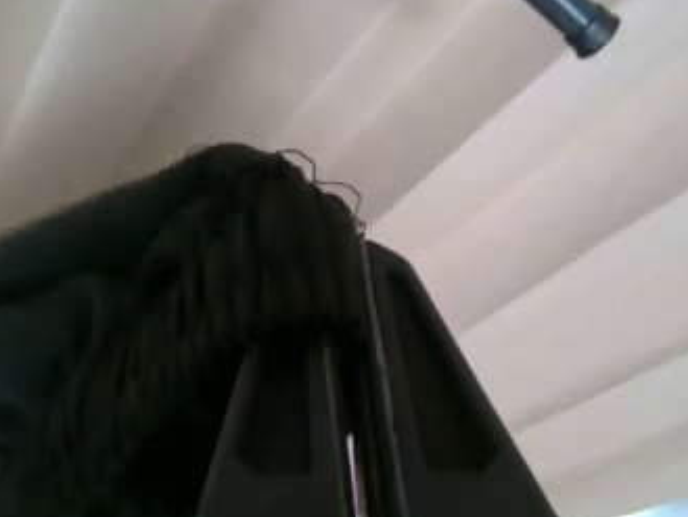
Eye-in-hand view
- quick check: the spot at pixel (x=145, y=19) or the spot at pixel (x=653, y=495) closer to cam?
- Looks like the spot at pixel (x=145, y=19).
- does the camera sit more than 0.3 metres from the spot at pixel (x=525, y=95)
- Yep.
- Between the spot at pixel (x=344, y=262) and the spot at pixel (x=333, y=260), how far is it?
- About 0.002 metres, straight-line.
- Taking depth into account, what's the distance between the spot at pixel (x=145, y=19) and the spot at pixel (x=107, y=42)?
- Around 0.047 metres, point to point.
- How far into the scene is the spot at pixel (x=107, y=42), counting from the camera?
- 0.708 metres.
